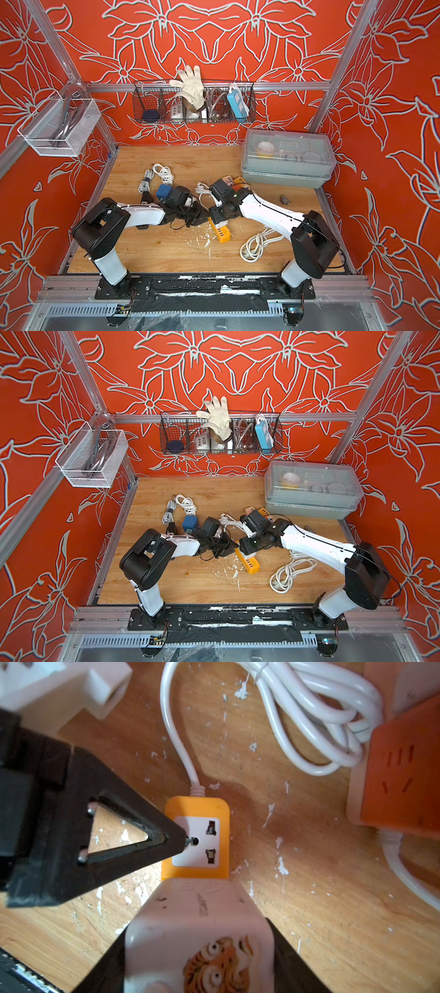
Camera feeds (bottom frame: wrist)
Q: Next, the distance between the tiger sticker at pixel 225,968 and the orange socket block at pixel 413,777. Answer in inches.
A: about 4.7 in
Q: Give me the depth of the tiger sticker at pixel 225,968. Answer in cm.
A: about 6.7 cm
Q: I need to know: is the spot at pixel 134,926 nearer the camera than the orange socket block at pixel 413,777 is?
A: yes
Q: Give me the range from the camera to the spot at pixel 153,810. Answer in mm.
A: about 111 mm
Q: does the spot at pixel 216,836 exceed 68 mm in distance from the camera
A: yes
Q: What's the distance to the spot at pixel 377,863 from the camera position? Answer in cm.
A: about 17.0 cm
